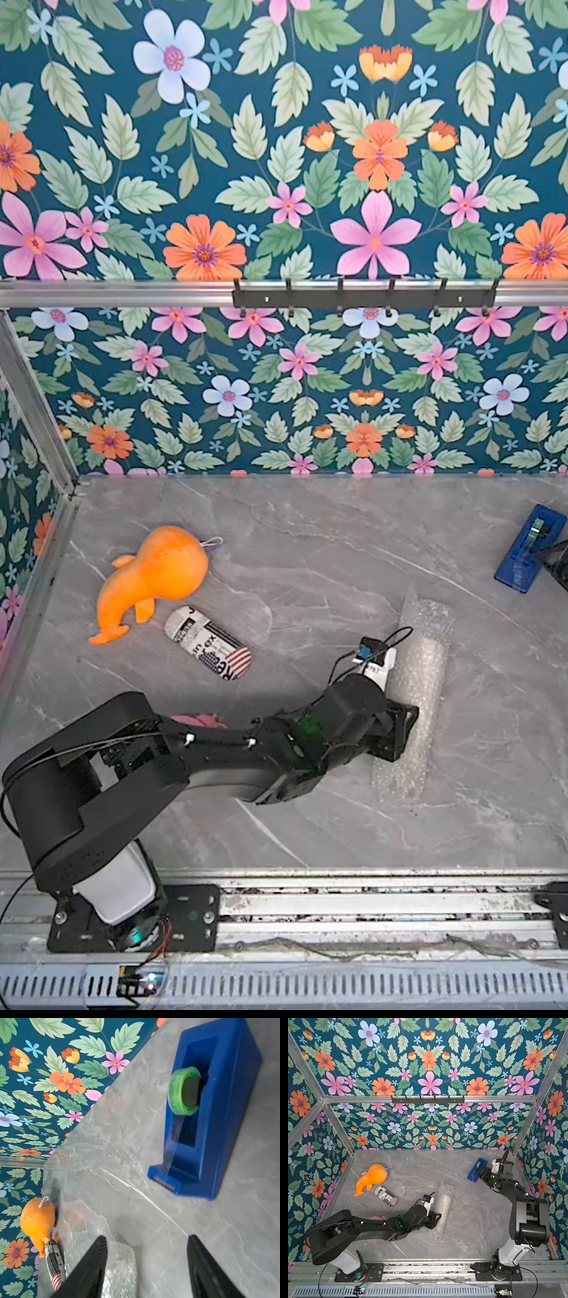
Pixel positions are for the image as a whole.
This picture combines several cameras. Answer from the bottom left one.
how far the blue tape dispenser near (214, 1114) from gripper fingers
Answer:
10.8cm
